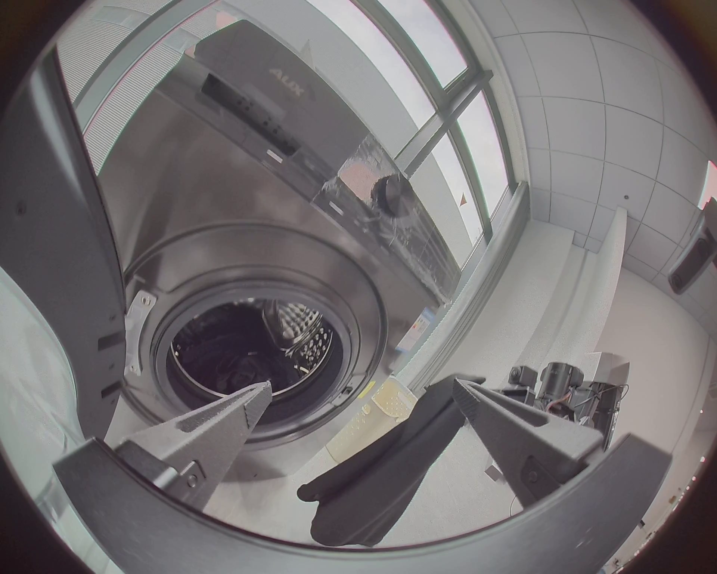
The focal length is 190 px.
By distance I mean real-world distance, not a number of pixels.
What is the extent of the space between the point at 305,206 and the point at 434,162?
133.2cm

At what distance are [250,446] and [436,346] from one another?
1802 millimetres

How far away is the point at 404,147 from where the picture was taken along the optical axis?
1.007 meters

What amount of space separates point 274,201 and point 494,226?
236.8 centimetres

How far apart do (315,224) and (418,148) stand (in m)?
1.089

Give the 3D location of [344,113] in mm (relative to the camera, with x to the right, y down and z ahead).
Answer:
(-15, -194, 171)

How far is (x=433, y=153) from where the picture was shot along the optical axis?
3.572ft

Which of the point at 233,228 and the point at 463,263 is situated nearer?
the point at 233,228

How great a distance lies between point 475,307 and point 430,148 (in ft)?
5.373

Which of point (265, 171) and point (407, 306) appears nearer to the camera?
point (265, 171)

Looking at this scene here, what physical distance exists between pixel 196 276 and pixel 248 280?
0.189ft

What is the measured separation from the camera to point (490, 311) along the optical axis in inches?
80.80

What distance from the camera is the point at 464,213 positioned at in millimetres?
1552

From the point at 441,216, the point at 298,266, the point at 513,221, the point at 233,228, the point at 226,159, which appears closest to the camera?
the point at 226,159

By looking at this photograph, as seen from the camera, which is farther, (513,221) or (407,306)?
(513,221)

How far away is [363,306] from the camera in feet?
1.020

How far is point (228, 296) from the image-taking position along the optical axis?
194 mm

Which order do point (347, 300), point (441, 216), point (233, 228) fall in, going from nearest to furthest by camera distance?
point (233, 228), point (347, 300), point (441, 216)

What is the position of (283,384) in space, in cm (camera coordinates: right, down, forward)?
(-17.5, 23.0, 41.0)

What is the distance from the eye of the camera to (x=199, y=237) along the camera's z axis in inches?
6.01

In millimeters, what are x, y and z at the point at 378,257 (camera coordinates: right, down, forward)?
(29, -41, 272)

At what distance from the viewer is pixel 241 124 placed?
0.127 m

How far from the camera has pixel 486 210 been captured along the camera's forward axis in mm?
1658
